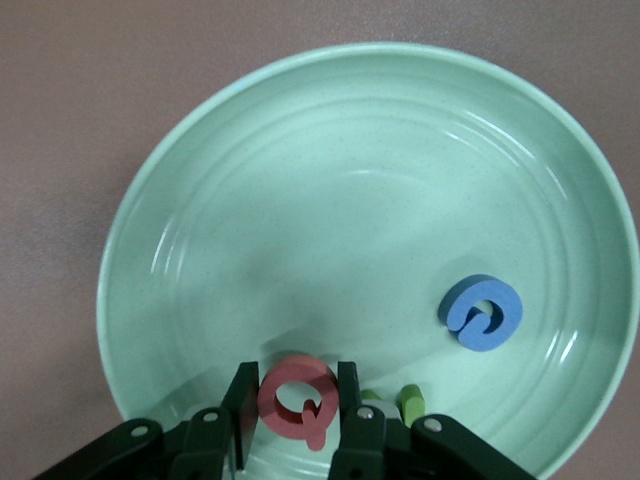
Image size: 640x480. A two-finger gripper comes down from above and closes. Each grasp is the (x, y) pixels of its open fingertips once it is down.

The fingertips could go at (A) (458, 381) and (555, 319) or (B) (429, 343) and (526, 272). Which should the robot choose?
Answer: B

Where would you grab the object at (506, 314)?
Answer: [[435, 355], [521, 261]]

